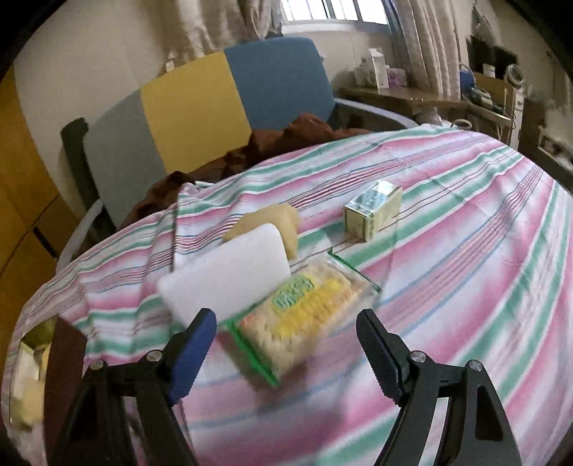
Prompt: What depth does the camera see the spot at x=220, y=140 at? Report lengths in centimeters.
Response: I'd say 74.0 centimeters.

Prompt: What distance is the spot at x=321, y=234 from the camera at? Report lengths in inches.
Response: Looks like 8.7 inches.

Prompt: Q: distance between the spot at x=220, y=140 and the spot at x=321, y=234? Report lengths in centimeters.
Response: ~71.6 centimeters

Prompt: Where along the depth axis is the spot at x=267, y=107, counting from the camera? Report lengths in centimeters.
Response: Close to 71.0 centimeters.

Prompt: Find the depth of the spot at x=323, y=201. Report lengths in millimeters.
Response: Approximately 257 millimeters.

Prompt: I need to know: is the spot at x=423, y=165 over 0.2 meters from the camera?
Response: yes

